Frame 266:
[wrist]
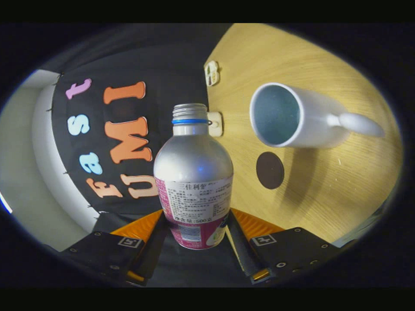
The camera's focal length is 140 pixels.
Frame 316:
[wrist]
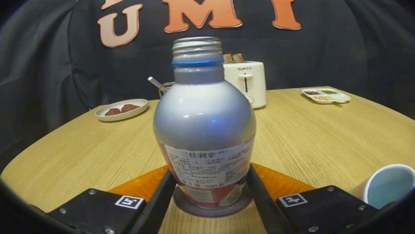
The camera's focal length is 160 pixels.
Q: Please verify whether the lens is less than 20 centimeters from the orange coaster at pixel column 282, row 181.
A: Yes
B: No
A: A: Yes
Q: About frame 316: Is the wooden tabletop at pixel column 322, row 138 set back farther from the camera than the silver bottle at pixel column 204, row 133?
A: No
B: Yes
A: B: Yes
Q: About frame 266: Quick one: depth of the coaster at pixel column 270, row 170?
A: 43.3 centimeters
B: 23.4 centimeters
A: B: 23.4 centimeters
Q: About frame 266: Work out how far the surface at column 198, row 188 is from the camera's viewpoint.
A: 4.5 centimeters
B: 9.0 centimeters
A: B: 9.0 centimeters
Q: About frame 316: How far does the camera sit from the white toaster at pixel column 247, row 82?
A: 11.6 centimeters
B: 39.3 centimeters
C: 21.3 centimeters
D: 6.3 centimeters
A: B: 39.3 centimeters
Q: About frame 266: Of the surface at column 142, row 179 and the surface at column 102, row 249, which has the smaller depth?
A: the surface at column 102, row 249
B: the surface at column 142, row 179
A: A: the surface at column 102, row 249
